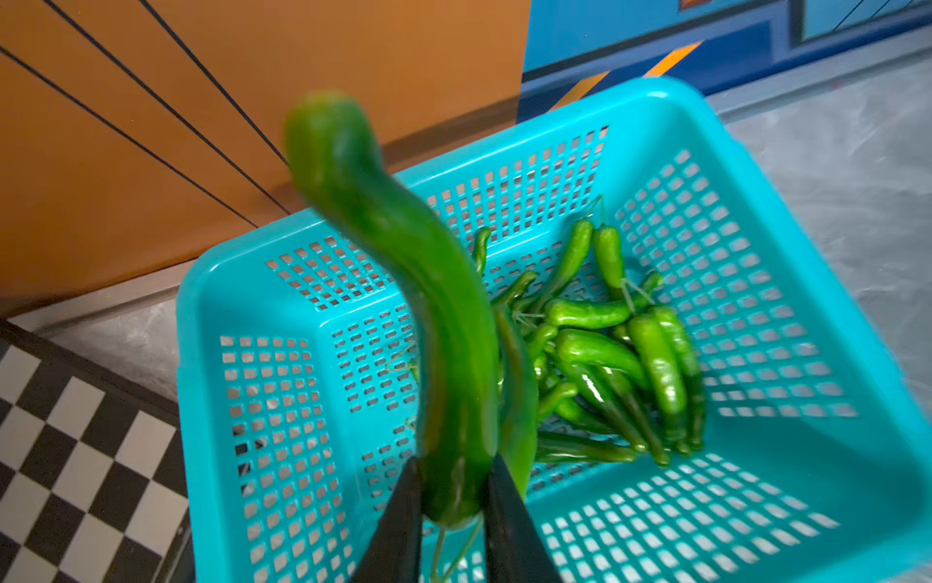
**If a grasp were aimed at the exact centre of this view, on which side of the gripper would the pepper seen at (x=677, y=336) be, right or left?**
right

**Fill the blank with left or right so the sentence is correct for the camera view: 'The gripper is not to the ___ of the pepper seen at (x=677, y=336).'**
right

